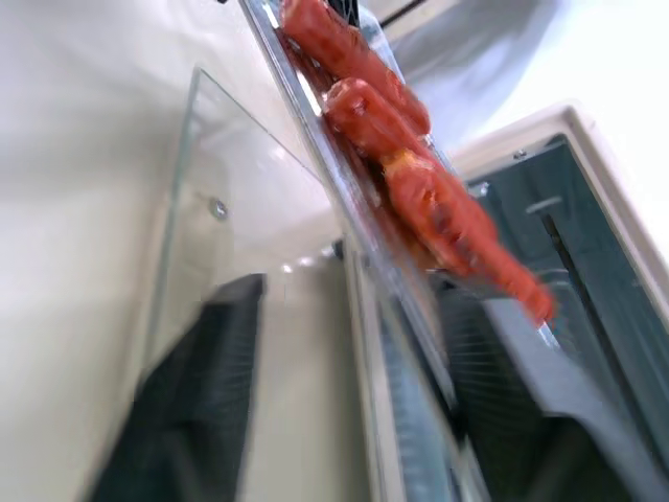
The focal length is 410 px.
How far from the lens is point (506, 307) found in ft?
0.236

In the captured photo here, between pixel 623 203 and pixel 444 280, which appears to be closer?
pixel 444 280

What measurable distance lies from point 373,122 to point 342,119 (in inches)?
0.41

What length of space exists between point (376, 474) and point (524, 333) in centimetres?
17.8

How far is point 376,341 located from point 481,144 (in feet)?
0.464

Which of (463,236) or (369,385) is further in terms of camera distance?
(369,385)

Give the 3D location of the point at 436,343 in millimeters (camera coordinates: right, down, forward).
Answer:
(22, 19, 83)

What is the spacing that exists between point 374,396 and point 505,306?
0.552ft

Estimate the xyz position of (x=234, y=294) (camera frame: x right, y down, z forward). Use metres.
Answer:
(-0.019, 0.009, 0.085)

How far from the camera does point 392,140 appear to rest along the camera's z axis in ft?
0.449

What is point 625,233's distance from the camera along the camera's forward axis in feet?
0.643

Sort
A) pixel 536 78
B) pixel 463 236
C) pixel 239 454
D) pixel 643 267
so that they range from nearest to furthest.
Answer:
pixel 239 454
pixel 463 236
pixel 643 267
pixel 536 78

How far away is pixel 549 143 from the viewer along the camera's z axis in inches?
9.37

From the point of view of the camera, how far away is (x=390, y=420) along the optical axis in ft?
0.717

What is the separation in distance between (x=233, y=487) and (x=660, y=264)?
7.86 inches

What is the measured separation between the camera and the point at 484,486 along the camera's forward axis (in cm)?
6.9

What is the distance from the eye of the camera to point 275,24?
0.146 metres

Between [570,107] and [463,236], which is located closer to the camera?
[463,236]

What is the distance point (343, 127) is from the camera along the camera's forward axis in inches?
5.40

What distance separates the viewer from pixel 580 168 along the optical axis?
22.2 cm

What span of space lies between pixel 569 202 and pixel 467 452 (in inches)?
9.89

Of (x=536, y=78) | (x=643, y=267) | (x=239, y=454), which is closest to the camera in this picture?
(x=239, y=454)

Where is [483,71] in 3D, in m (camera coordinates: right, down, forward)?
(0.310, -0.359, 0.820)
